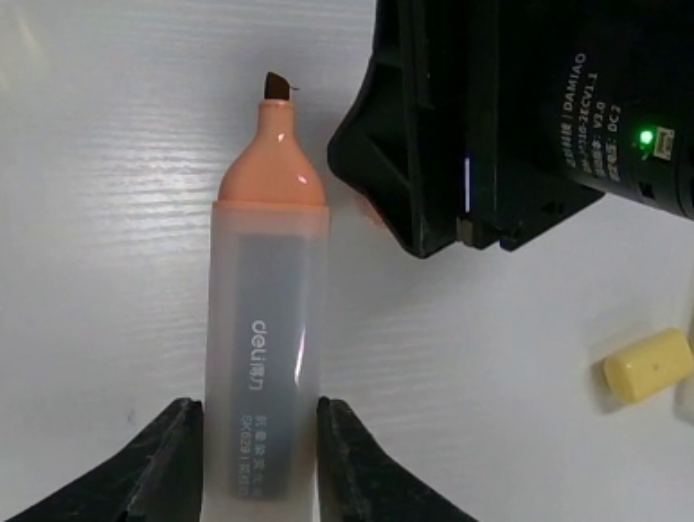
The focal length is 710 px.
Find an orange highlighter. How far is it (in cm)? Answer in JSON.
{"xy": [272, 216], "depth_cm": 13.8}
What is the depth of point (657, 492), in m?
0.320
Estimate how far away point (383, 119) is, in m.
0.235
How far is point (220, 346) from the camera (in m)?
0.142
